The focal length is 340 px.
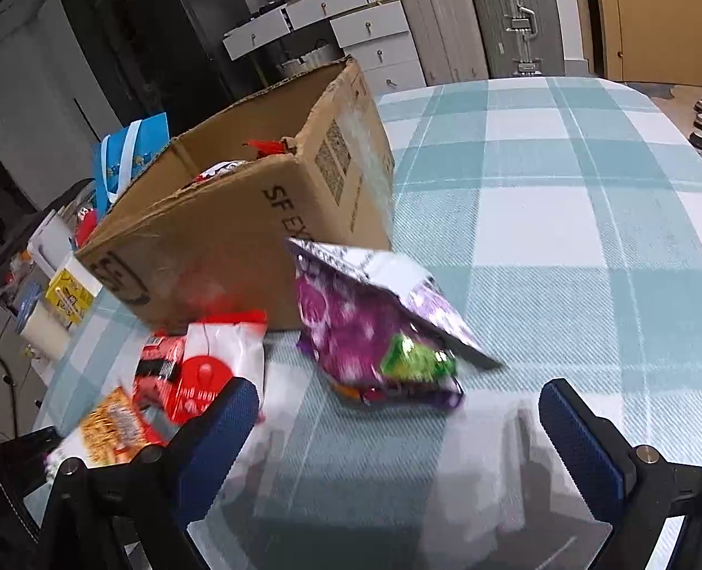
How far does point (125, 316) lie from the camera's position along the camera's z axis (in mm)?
346

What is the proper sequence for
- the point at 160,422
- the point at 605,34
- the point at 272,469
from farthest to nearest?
the point at 605,34 → the point at 160,422 → the point at 272,469

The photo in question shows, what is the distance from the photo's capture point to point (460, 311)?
0.603ft

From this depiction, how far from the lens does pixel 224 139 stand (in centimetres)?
29.7

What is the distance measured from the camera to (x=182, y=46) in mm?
1798

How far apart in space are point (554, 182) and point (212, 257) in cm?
24.5

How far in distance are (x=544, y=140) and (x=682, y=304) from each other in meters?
0.207

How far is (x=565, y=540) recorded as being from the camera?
0.088 meters

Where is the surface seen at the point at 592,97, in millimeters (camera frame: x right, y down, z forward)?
(289, -238, 296)

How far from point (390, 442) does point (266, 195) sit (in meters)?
0.125

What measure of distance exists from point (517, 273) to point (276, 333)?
0.159 metres

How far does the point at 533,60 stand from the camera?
1292 millimetres

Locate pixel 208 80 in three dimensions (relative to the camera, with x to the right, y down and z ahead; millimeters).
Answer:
(-1091, -1457, 2001)

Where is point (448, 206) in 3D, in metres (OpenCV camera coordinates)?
(0.073, -0.061, 0.247)

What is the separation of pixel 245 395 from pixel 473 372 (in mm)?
109

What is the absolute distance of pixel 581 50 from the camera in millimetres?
1460

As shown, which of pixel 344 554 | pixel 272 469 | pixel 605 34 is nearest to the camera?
pixel 344 554

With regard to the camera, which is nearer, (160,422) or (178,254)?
(178,254)

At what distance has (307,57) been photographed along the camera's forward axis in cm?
174.0

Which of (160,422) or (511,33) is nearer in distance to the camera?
(160,422)

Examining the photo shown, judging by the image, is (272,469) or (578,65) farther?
(578,65)

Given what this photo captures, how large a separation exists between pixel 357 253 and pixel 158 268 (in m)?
0.134

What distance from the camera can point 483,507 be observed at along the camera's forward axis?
11.3 cm
